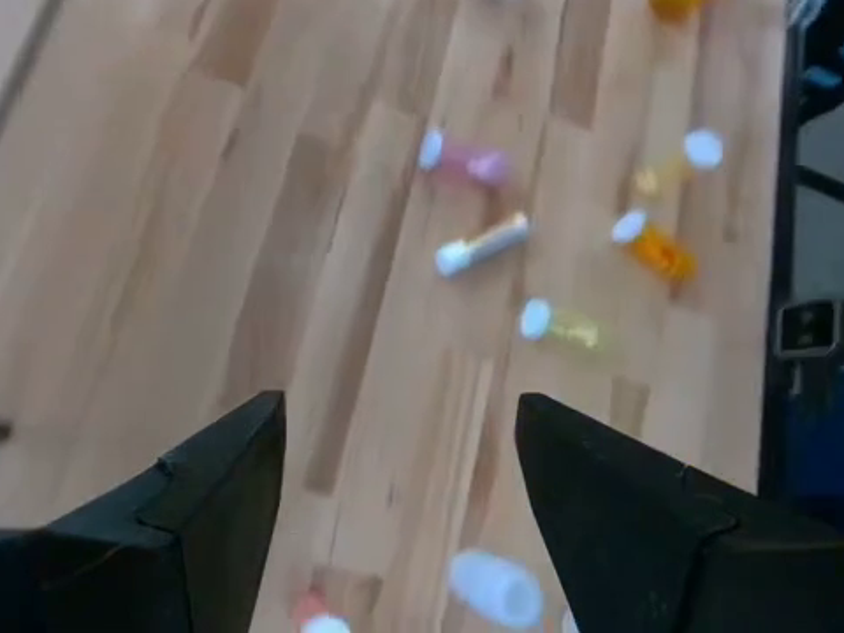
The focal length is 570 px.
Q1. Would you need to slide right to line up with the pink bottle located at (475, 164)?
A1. yes

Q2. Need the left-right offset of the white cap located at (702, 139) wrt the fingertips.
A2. 232 millimeters right.

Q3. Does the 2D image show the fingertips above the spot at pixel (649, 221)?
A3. No.

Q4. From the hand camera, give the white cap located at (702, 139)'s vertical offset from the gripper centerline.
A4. You need 40 millimeters up.

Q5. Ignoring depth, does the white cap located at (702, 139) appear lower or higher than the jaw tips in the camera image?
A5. The white cap located at (702, 139) is higher in the camera image.

